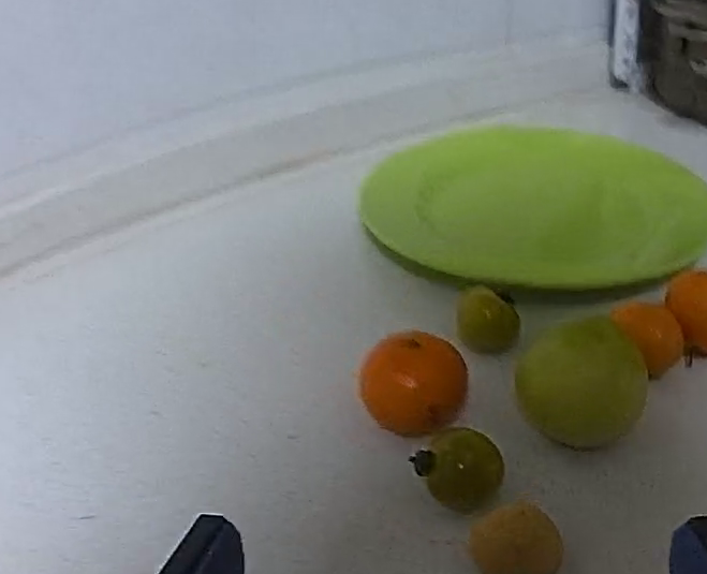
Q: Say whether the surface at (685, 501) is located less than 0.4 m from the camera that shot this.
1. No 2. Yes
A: 2
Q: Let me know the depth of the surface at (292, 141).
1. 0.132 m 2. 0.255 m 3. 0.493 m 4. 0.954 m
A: 3
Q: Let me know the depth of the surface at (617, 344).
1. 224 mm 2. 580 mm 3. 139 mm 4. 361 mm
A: 1
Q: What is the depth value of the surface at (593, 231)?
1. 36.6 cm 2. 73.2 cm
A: 1
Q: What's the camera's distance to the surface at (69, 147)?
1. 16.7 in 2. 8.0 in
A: 1
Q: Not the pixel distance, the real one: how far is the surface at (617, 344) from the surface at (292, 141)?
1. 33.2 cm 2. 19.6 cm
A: 1
